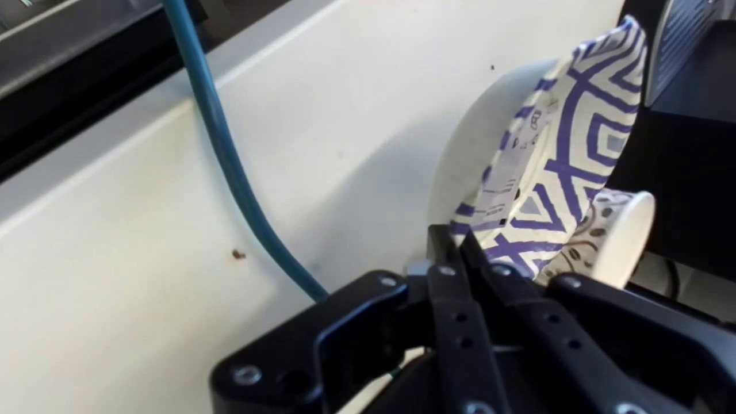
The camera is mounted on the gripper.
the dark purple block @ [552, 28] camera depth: no dark purple block in view
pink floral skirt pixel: pink floral skirt not visible
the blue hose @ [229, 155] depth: 17 centimeters
